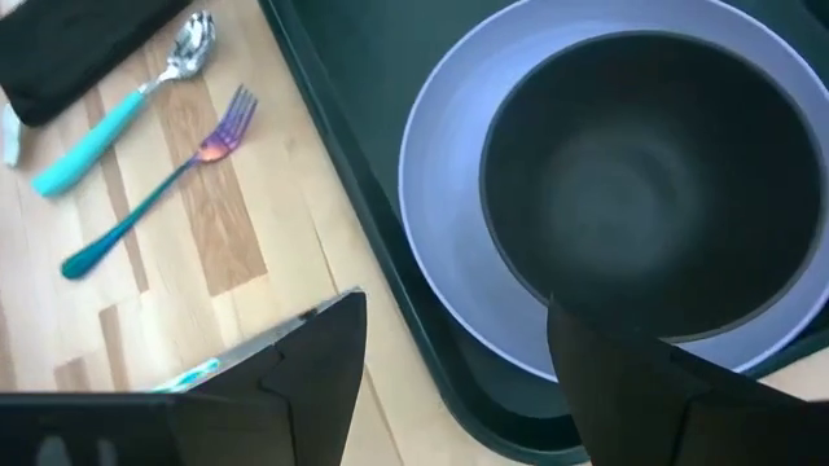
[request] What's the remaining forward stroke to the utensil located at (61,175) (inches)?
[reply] 8.9 in
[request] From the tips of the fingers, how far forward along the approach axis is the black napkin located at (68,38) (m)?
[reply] 0.300 m
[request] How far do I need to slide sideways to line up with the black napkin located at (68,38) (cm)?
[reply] left by 31.0 cm
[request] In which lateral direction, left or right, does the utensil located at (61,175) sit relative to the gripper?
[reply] left
